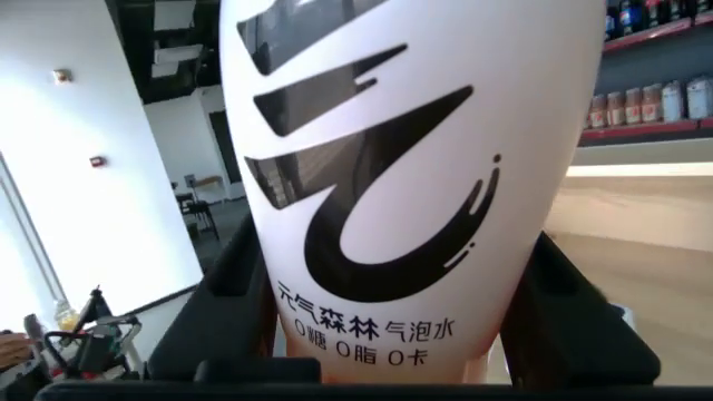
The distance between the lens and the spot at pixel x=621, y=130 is 174.2 cm.
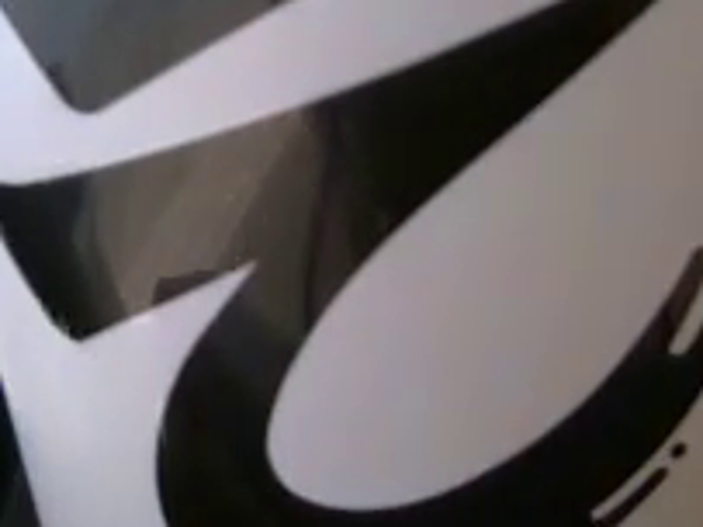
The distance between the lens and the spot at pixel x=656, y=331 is 6.0 cm.
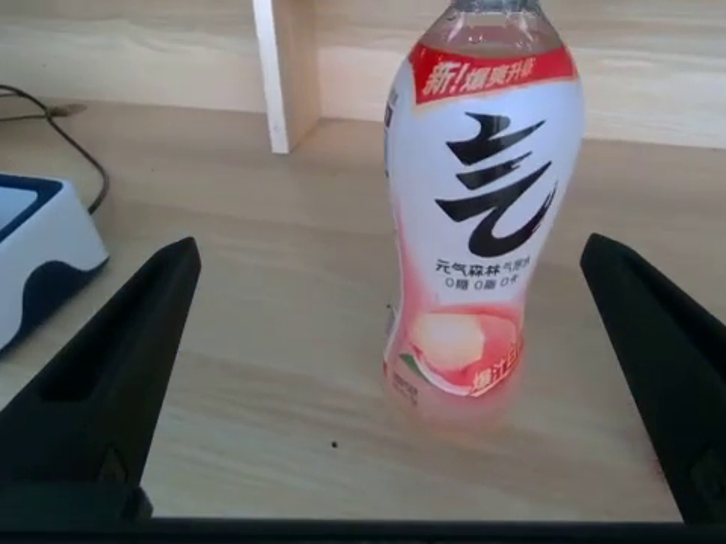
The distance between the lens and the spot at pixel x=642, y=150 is 45.9 cm.
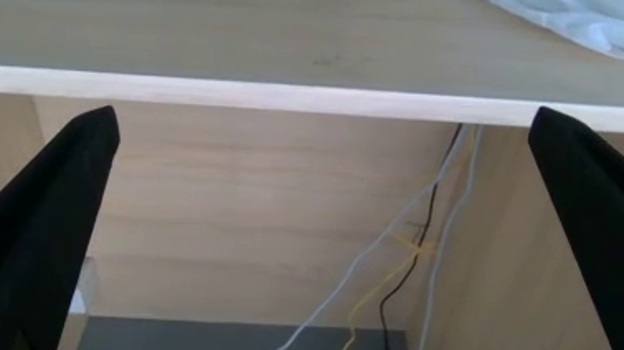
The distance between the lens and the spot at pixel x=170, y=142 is 87.1 cm.
